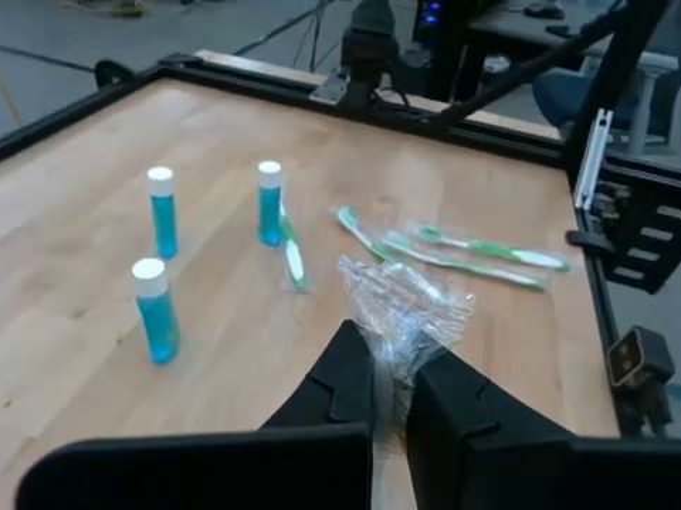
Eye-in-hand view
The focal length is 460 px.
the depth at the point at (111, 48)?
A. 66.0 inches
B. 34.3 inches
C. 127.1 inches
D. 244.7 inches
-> C
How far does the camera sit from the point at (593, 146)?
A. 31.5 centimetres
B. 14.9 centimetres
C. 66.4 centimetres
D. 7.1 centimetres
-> C
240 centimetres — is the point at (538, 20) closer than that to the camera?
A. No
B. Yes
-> B
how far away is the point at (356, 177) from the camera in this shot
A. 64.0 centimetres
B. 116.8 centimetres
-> A
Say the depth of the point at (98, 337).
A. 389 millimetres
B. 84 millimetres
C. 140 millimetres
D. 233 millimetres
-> A
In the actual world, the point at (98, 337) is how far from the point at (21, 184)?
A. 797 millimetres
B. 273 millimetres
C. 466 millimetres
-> B
